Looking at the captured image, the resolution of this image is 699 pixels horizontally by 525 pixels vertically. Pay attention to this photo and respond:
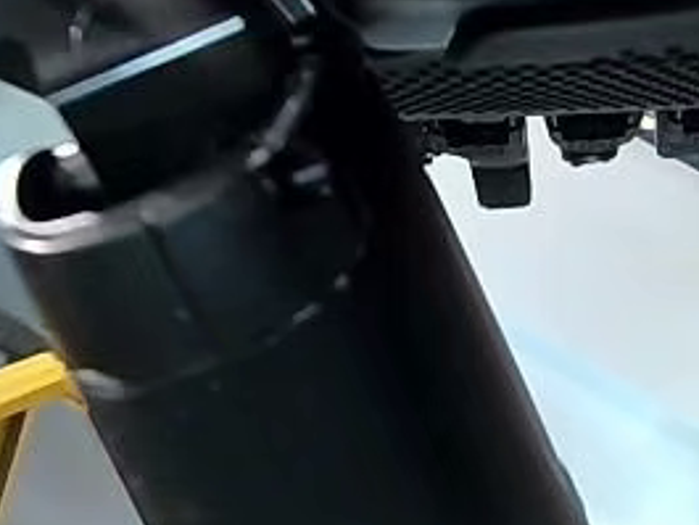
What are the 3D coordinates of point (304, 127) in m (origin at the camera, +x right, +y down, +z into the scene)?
(-0.003, -0.009, 0.056)

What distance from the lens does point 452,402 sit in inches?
2.48

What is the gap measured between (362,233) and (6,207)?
0.025 m

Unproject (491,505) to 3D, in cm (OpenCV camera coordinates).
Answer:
(1.2, 2.0, 6.4)

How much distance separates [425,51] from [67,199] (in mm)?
28

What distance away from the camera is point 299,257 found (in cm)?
5.8

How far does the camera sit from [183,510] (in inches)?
2.54

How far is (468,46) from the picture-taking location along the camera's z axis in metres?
0.058

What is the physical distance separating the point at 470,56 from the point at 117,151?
0.026m

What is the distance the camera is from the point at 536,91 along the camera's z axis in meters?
0.068

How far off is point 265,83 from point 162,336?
0.062 feet

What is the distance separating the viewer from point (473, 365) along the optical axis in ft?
0.212

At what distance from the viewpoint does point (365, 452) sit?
0.061m

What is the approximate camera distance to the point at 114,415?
0.063 m

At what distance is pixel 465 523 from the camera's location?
0.208ft

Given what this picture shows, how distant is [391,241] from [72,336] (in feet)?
0.078

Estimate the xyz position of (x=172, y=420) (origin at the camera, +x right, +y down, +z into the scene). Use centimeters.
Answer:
(-1.3, 1.2, 6.2)
